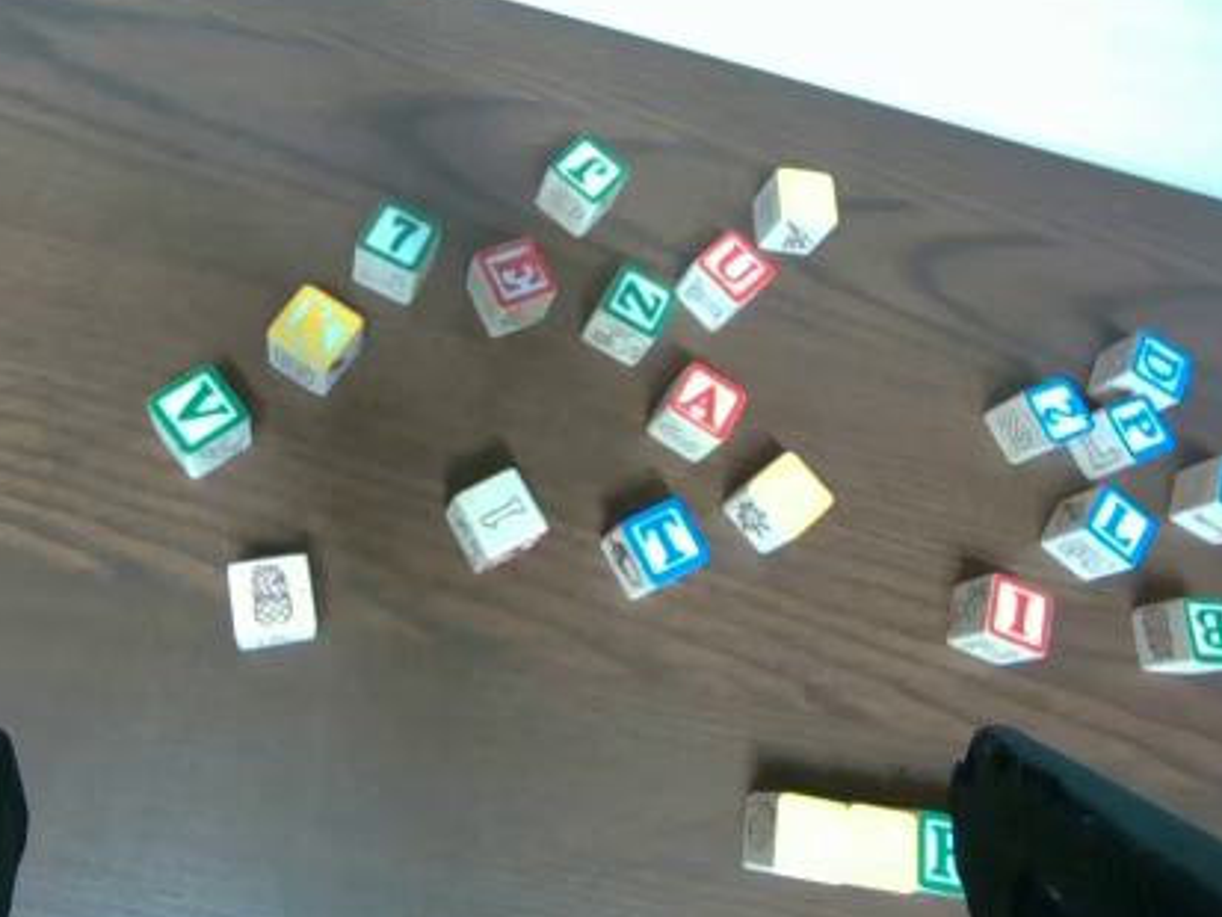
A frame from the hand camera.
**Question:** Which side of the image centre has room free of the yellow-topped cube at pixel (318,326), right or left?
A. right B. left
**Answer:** A

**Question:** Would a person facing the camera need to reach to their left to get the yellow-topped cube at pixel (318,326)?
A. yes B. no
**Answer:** B

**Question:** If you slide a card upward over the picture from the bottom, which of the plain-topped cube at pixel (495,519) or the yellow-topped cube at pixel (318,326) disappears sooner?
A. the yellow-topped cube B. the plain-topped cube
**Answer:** B

